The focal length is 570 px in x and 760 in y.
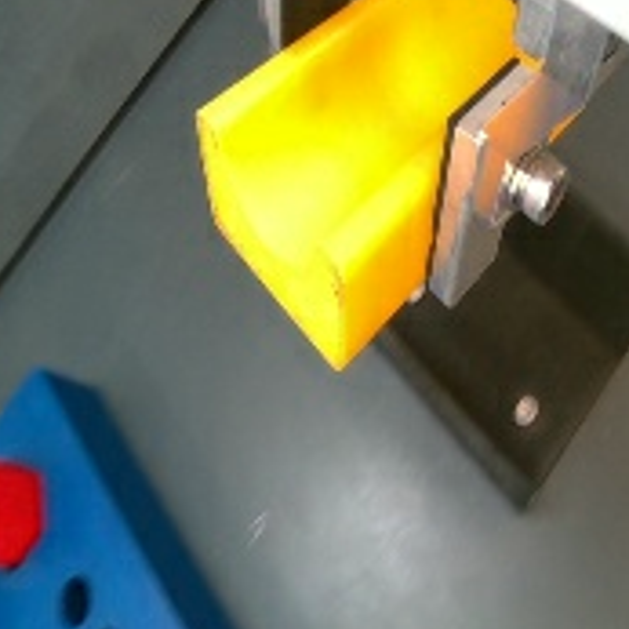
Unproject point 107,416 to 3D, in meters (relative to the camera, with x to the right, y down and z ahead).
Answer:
(-0.128, 0.047, 0.359)

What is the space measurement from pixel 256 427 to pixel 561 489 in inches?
6.60

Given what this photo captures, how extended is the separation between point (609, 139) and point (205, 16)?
278 millimetres

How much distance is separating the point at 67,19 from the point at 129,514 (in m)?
0.249

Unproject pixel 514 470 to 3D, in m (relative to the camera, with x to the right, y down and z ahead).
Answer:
(0.081, 0.047, 0.227)

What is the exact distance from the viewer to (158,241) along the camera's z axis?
38.2 centimetres

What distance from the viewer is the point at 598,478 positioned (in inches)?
10.82

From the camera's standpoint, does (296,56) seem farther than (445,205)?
Yes

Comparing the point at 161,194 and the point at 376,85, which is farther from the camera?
the point at 161,194

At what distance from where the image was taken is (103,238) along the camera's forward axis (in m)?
0.396

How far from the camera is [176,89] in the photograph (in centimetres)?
40.4

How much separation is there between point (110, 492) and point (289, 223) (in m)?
0.215

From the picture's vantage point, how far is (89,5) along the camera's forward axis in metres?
0.384

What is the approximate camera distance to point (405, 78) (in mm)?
153

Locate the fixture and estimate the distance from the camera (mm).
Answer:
(543, 376), 285 mm

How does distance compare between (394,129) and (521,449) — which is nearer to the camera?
(394,129)

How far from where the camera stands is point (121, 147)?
1.340 ft

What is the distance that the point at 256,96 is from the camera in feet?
0.434
